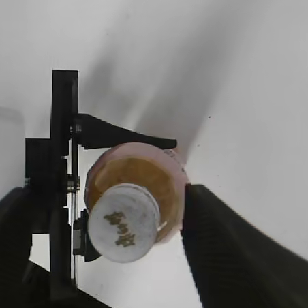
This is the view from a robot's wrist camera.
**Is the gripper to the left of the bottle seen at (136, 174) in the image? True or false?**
true

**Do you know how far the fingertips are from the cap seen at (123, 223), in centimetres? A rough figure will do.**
1

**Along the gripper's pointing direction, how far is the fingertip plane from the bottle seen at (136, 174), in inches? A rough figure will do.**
1

